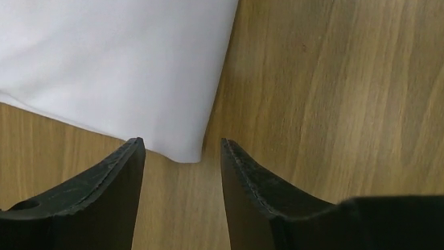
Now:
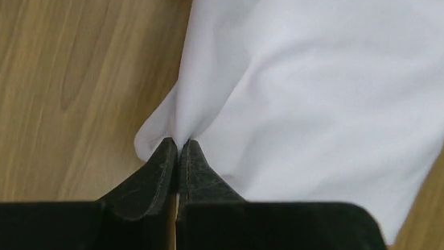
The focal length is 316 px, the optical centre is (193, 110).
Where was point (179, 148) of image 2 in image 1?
on the gripper
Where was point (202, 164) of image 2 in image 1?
on the gripper
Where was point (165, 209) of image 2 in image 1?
on the gripper
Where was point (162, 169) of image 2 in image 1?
on the gripper
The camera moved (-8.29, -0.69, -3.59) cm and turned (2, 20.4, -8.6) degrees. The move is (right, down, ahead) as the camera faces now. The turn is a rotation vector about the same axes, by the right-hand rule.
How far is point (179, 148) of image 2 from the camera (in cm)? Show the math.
Match in image 1: it moves with the camera, so can't triangulate
Depth ≈ 12.8 cm
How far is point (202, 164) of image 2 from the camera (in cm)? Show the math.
Match in image 1: it moves with the camera, so can't triangulate
Depth ≈ 10.8 cm
